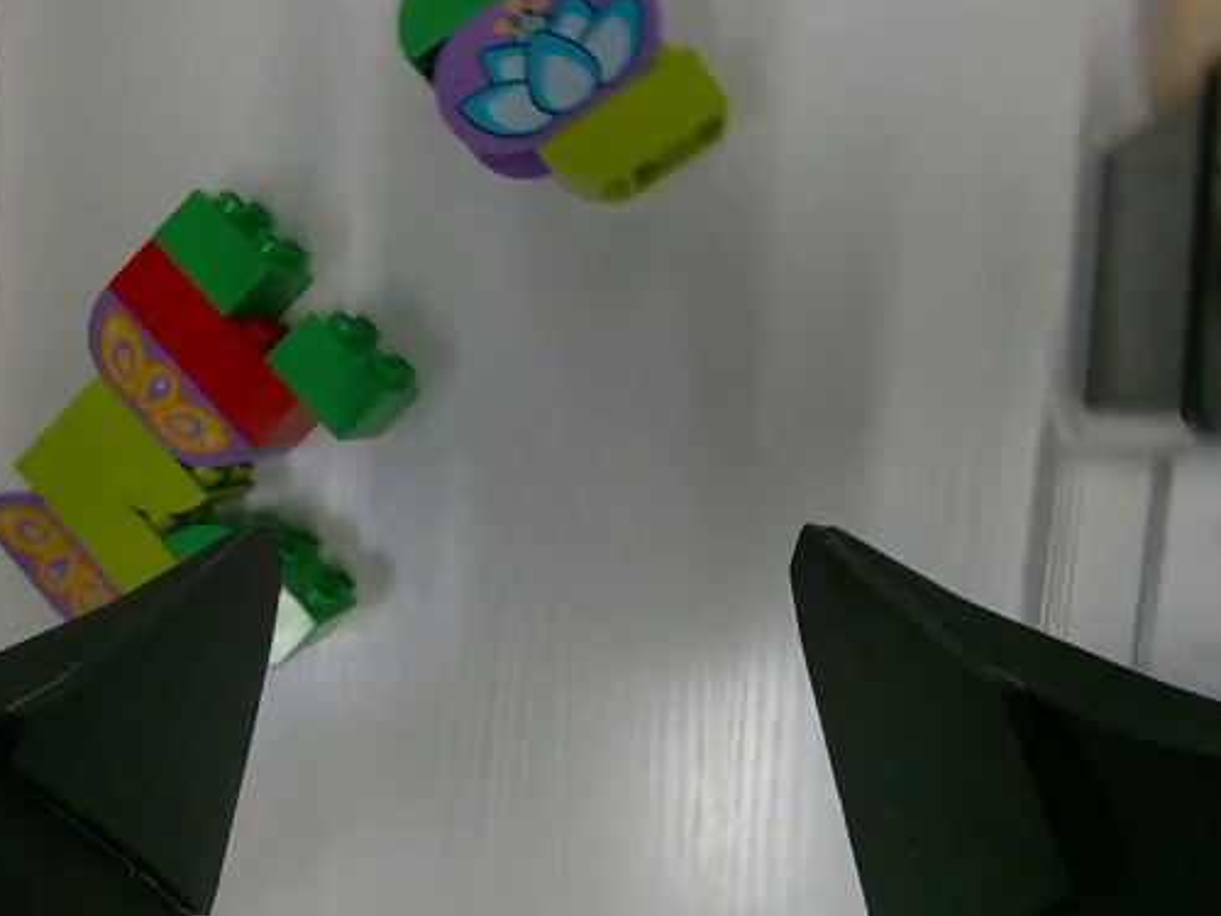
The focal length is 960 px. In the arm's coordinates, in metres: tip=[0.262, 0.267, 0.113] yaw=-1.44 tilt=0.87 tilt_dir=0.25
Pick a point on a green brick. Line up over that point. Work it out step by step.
Green brick: pixel (355, 389)
Spot straight below the gripper: (600, 497)
Offset right in the picture ≈ -0.063 m
Offset up in the picture ≈ 0.032 m
Picture right, in the arm's axes = (cos(yaw), sin(yaw)) = (cos(-1.44), sin(-1.44)) = (0.130, -0.991)
Picture up, in the arm's axes = (-sin(yaw), cos(yaw)) = (0.991, 0.130)
Move = offset right × picture right + offset up × picture up = -0.063 × (0.130, -0.991) + 0.032 × (0.991, 0.130) = (0.024, 0.067) m
Goal = tip + move = (0.262, 0.267) + (0.024, 0.067) = (0.286, 0.334) m
Distance to move = √(0.024² + 0.067²) = 0.071 m
Lined up already (within 0.02 m)? 0.071 ≥ 0.02, so no
